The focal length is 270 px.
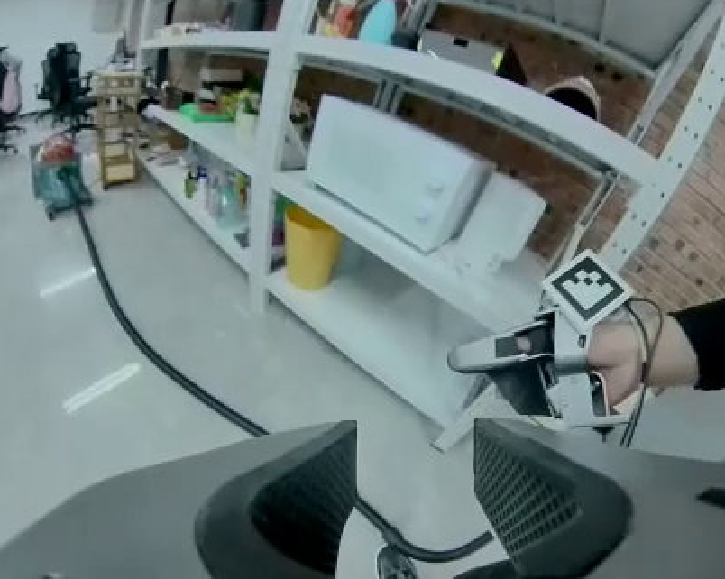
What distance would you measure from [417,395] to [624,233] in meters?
0.751

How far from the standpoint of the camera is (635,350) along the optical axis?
0.162 meters

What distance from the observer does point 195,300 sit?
1.178m

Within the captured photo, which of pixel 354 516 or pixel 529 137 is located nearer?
pixel 354 516

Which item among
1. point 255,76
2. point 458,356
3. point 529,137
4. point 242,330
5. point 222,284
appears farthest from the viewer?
point 255,76

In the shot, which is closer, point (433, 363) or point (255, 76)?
point (433, 363)

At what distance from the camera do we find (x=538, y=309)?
0.636 meters

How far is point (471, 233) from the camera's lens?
689mm

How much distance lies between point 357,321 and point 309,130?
1.034 metres

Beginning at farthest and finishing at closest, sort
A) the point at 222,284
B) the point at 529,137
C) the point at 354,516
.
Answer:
the point at 222,284
the point at 529,137
the point at 354,516

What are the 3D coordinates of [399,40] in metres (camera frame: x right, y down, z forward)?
(0.059, -0.561, 0.486)

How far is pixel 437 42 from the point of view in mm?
448

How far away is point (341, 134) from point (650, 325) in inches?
29.45

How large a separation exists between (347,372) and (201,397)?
0.537 metres

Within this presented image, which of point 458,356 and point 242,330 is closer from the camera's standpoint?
point 458,356

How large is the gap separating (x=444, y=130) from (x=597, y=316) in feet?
3.723

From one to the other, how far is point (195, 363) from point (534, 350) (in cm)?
110.0

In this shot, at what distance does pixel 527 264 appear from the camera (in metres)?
0.852

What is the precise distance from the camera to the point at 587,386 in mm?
184

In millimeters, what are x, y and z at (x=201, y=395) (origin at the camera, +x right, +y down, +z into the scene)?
(-548, 349, 848)

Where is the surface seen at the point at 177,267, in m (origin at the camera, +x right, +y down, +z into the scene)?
(-0.933, -0.106, 1.291)

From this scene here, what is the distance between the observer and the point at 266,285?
1.151 metres

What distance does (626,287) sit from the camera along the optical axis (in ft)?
0.576
